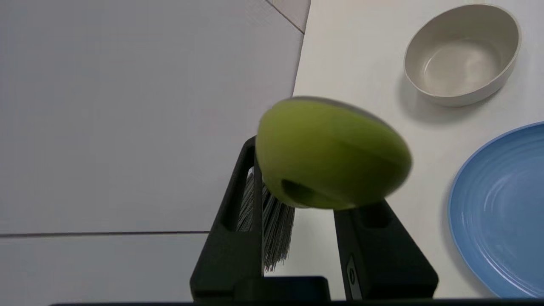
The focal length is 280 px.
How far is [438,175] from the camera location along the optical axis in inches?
14.07

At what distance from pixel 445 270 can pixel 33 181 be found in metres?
0.472

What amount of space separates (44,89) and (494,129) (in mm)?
504

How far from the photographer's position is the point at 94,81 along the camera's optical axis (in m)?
0.309

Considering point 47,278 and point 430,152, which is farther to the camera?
point 430,152

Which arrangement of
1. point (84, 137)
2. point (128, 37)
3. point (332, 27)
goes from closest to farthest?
1. point (84, 137)
2. point (128, 37)
3. point (332, 27)

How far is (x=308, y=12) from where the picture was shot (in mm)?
578

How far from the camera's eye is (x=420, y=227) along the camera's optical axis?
0.360 metres

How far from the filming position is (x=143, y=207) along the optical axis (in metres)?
0.355

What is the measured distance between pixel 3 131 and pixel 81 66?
0.096m

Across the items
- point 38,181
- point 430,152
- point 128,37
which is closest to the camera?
point 38,181

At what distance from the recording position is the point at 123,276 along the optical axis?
1.130 ft

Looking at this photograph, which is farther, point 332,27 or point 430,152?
point 332,27

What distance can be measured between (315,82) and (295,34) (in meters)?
0.111

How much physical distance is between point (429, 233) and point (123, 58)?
44.0 centimetres

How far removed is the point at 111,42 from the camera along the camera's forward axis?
1.045 feet

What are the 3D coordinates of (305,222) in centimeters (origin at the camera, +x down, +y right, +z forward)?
(11.6, 5.3, 48.8)

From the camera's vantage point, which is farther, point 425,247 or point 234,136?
point 234,136

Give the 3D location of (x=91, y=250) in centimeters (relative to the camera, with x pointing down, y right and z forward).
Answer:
(10.9, -21.6, 31.7)

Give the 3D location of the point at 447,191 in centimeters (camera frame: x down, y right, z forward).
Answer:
(4.4, 21.9, 34.7)

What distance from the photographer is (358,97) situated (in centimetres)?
46.2

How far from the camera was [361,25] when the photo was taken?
0.485 meters

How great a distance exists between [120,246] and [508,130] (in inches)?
19.16
